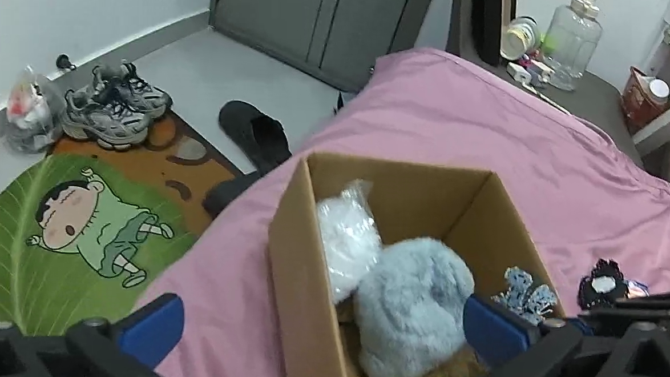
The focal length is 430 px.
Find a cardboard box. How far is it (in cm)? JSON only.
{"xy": [464, 208], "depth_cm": 34.7}
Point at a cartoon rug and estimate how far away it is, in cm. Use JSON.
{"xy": [80, 233], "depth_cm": 81.3}
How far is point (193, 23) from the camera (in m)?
1.473
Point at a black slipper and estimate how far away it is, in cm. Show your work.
Pixel: (251, 130)
Endpoints: (239, 146), (272, 118)
Size in pixels = √((272 − 239)² + (146 − 118)²) = 43 px
Real size ≈ 11.5 cm
Depth = focal length × real size / size in pixels = 430 × 11.5 / 43 = 115.0 cm
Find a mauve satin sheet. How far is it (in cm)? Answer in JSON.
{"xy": [585, 203], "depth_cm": 47.9}
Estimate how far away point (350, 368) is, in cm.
28.0
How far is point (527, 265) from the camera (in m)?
0.277
